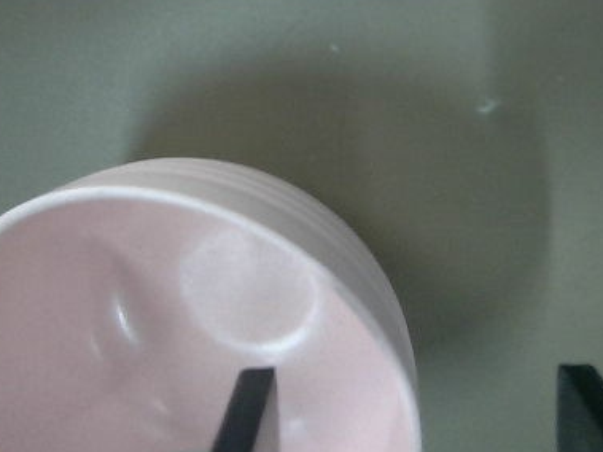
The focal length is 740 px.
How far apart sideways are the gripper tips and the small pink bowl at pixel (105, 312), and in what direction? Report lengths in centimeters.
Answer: Close to 8.8 cm left.
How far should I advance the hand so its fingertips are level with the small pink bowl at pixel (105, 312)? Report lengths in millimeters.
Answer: 56 mm from the fingertips.
